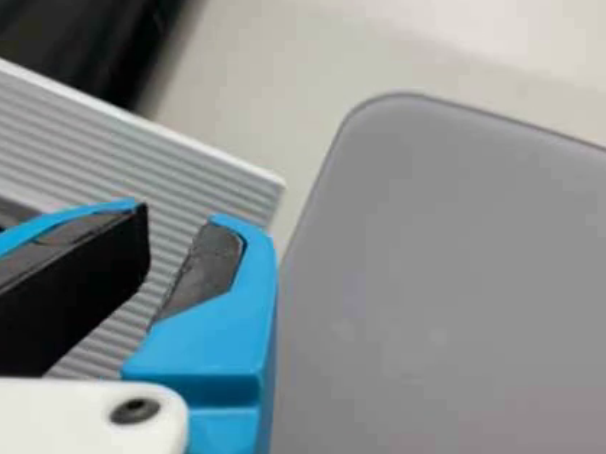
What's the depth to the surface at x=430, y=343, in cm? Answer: 33.9 cm
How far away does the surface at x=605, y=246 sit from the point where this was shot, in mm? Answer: 325 mm
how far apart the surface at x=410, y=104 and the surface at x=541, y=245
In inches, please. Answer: 4.1 in
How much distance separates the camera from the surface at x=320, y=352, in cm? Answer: 35.2 cm
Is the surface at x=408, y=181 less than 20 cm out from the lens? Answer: no
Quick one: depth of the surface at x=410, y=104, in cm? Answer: 35.6 cm
